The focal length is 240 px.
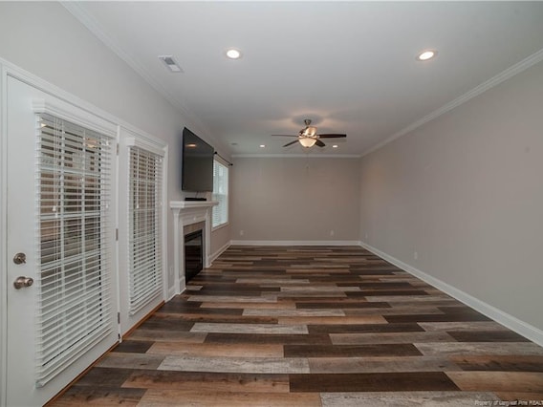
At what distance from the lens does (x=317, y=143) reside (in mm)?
4340

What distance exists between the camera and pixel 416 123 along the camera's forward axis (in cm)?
428

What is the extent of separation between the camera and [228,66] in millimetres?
2473

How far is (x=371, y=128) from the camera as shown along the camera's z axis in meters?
4.69

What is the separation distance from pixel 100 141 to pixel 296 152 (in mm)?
5476

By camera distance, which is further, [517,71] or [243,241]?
[243,241]

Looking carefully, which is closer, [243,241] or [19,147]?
[19,147]

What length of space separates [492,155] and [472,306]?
6.26 feet

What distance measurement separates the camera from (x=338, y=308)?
3114 mm

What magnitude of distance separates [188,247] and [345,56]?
3.47 meters

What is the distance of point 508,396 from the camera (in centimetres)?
173

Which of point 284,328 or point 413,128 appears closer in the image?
point 284,328

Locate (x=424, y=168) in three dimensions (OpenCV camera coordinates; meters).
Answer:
(2.65, -0.60, 4.15)

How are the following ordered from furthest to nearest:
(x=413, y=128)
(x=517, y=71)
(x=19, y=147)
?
(x=413, y=128) → (x=517, y=71) → (x=19, y=147)

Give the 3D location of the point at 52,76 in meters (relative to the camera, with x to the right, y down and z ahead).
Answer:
(-1.47, -0.85, 1.62)

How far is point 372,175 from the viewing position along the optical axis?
6.49 metres

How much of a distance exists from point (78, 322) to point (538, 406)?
131 inches

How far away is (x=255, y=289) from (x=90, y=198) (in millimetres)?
2550

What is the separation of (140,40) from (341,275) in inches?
173

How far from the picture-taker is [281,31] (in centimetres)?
196

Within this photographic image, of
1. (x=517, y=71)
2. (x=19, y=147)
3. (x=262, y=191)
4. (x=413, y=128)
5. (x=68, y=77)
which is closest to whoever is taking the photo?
(x=19, y=147)

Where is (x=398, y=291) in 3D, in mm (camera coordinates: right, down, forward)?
(1925, 1344, 3649)

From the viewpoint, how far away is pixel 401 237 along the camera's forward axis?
4.94 meters
